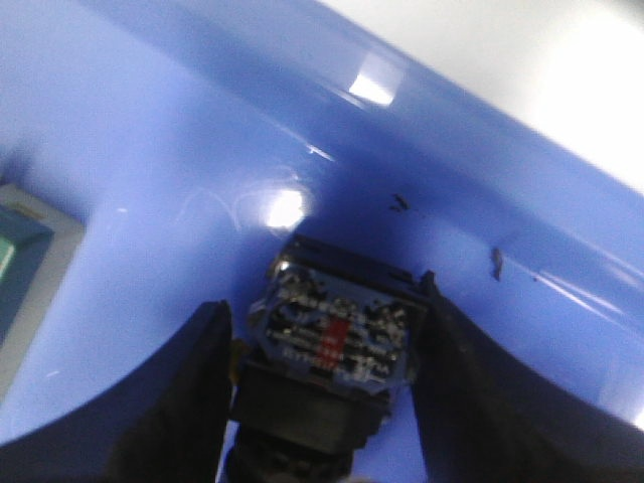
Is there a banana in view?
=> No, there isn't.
Answer this for the image: the spot at (562, 108) closer to the camera than the spot at (332, 336)? Yes or no?
=> no
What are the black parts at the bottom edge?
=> Gripper fingers
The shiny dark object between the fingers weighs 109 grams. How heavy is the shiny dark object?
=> 109 grams
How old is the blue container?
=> Can't tell from the photo.
